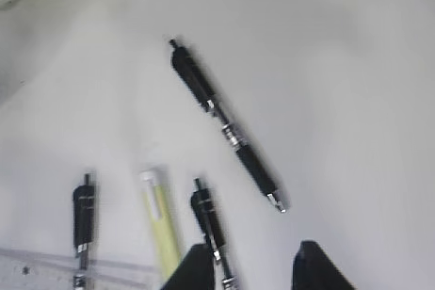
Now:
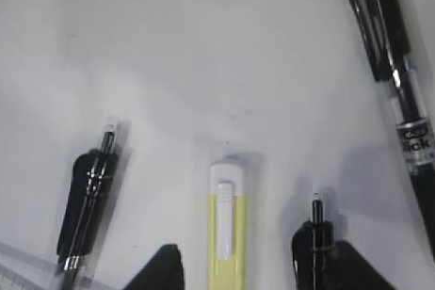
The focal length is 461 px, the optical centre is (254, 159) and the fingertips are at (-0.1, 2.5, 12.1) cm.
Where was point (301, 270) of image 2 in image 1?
[198, 215]
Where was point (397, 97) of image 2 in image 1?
[215, 116]
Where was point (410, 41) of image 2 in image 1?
[215, 90]
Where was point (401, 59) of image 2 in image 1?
[211, 98]
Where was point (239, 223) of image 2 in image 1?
[159, 198]
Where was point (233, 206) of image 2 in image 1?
[153, 192]
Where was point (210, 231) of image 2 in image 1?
[146, 206]
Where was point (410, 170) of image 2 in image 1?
[234, 149]
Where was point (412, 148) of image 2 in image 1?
[229, 137]
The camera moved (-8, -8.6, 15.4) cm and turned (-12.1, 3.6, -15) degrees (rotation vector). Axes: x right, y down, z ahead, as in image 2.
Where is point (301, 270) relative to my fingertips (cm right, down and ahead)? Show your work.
Same point in image 1: (198, 215)
Lens distortion: small
With the camera's turn undone = (198, 215) rotated by (12.1, -3.6, 15) degrees = (169, 98)
Parallax in y = 98 − 270 = -172 px
Pixels from centre = 98 − 159 = -61 px
Depth = (focal length × move down − pixels from centre × move ahead) / parallax = (461 × (-8.6) − (-61) × 15.4) / (-172) = (-3964.6 − (-939.4)) / (-172) = -3025.2 / (-172) = 17.6 cm
Right of the camera = (x − centre x) × depth / focal length = (301 − 254) × 17.6 / 461 = 1.8 cm
Down from the camera = (y − centre y) × depth / focal length = (270 − 159) × 17.6 / 461 = 4.2 cm
From the fingertips = (right, down, depth) − fingertips = (1.8, 4.2, 17.6) − (-0.1, 2.5, 12.1) = (1.9, 1.7, 5.5) cm
Between the fingers? no
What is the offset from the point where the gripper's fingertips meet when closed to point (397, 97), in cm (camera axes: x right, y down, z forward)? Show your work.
Same point in image 1: (215, 116)
Lens distortion: small
With the camera's turn undone = (215, 116) rotated by (12.1, -3.6, 15) degrees = (210, 2)
Parallax in x = 210 − 397 = -187 px
Pixels from centre = 210 − 254 = -44 px
Depth = (focal length × move right − pixels from centre × move ahead) / parallax = (461 × (-8) − (-44) × 15.4) / (-187) = (-3688 − (-677.6)) / (-187) = -3010.4 / (-187) = 16.1 cm
Right of the camera = (x − centre x) × depth / focal length = (397 − 254) × 16.1 / 461 = 5.0 cm
Down from the camera = (y − centre y) × depth / focal length = (97 − 159) × 16.1 / 461 = -2.2 cm
From the fingertips = (right, down, depth) − fingertips = (5.0, -2.2, 16.1) − (-0.1, 2.5, 12.1) = (5.1, -4.7, 4.0) cm
Between the fingers? no
